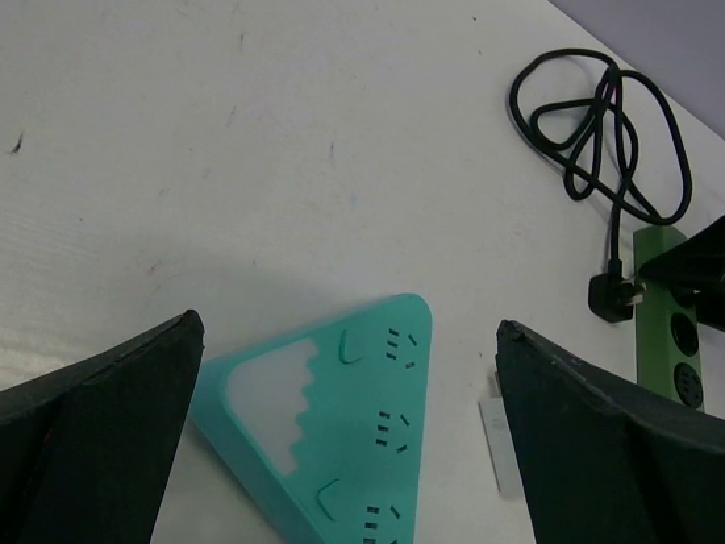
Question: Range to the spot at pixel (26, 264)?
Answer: Along the camera's viewing axis, the spot at pixel (26, 264) is 21.7cm out.

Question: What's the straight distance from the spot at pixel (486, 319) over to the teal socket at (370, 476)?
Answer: Going straight from the spot at pixel (486, 319) to the teal socket at (370, 476) covers 15.5cm.

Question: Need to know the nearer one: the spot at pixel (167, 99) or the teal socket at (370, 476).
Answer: Of the spot at pixel (167, 99) and the teal socket at (370, 476), the one in front from the camera's view is the teal socket at (370, 476).

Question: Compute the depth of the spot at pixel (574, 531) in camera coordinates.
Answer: The estimated depth of the spot at pixel (574, 531) from the camera is 9.2cm.

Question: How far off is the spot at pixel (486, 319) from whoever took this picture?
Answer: Relative to the camera, the spot at pixel (486, 319) sits at a depth of 35.0cm.

